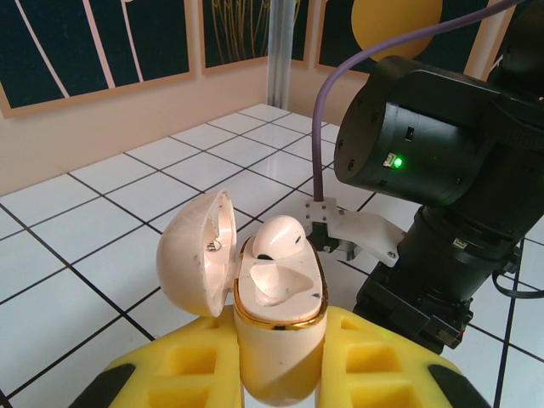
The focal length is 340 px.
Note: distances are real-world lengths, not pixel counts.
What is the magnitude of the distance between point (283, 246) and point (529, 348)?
1.117 feet

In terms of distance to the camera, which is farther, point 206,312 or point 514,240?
point 514,240

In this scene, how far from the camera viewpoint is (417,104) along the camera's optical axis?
158 millimetres

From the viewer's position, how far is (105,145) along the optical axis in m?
0.562

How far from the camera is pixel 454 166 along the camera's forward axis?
0.544ft

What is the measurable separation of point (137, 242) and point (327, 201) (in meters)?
0.257

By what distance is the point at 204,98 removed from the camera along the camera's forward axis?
2.302 ft

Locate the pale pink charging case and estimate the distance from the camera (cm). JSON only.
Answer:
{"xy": [276, 327], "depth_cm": 6.8}

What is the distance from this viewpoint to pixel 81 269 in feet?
1.180

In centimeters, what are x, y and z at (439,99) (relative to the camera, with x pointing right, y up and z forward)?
(7.9, 5.0, 15.6)

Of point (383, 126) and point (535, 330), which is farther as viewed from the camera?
point (535, 330)

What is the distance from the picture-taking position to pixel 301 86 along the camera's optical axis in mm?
844

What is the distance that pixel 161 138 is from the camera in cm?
65.2

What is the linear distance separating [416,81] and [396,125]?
0.83 inches

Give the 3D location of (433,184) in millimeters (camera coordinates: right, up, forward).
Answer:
(83, 11, 171)

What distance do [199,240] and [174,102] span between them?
0.634 m

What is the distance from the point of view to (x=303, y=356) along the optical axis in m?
0.071

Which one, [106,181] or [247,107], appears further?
[247,107]
